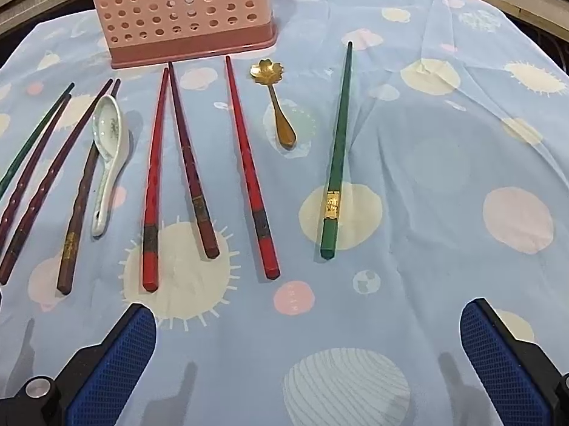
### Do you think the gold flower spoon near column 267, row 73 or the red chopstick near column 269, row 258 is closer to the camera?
The red chopstick is in front.

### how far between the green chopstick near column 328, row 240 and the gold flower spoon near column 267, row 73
They're about 17.8 centimeters apart.

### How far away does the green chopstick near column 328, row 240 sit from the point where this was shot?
Its depth is about 19.5 centimeters.

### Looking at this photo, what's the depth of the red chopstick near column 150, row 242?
Maybe 19.4 centimeters.

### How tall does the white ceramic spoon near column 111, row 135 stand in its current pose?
It's 2.6 centimeters tall.

